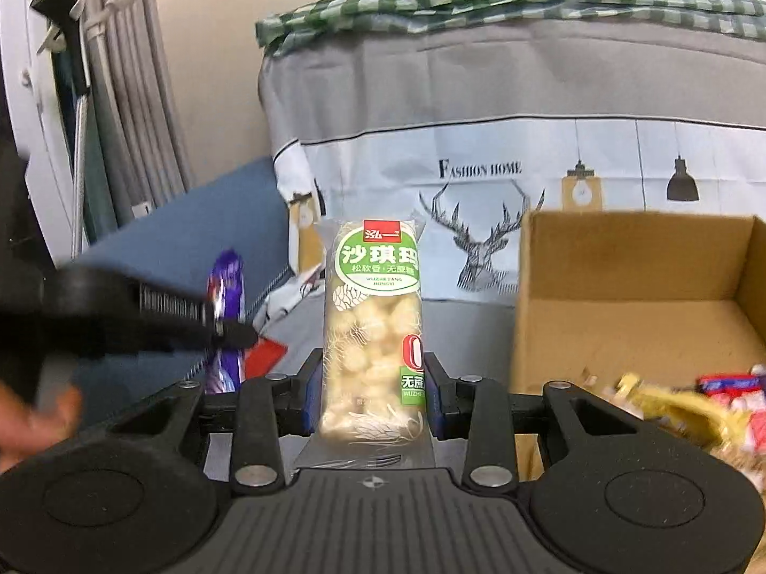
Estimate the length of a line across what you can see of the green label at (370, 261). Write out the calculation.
Real span ≈ 3.4 cm
Endpoints: (335, 264), (418, 258)
Apparent span = √((418 − 335)² + (264 − 258)²) = 83 px
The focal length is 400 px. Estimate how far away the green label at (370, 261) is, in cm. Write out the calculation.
Depth = focal length × real span / apparent span = 400 × 3.4 / 83 = 16.4 cm
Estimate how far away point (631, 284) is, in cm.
36.3
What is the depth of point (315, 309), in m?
0.515
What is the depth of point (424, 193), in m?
0.607
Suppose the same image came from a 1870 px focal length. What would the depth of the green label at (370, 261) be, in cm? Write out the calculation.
Depth = focal length × real span / apparent span = 1870 × 3.4 / 83 = 76.6 cm
